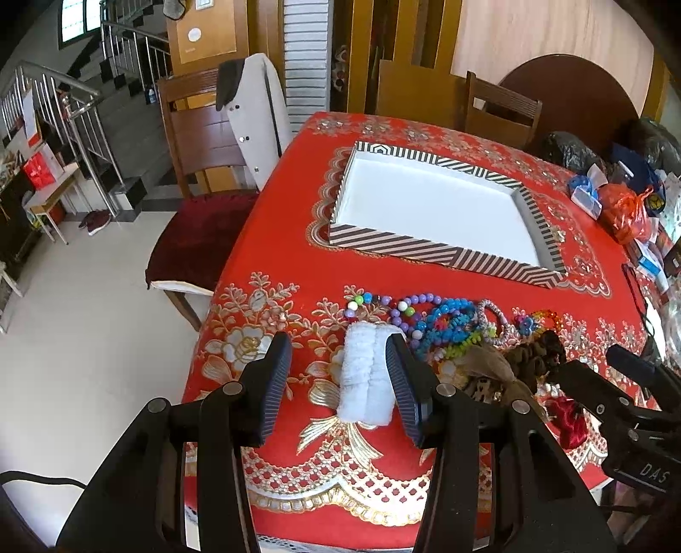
| the striped tray at pixel x=400, y=247 camera distance | 29 cm |
| the white fluffy scrunchie at pixel x=368, y=374 range from camera | 19 cm |
| depth to the point at x=494, y=354 | 21 cm |
| depth of the point at x=196, y=228 | 77 cm |
| more distant of the point at x=469, y=228 / the point at x=368, y=367 | the point at x=469, y=228 |
| the point at x=297, y=427 z-depth | 19 cm |
| camera depth of the point at x=507, y=391 | 19 cm |
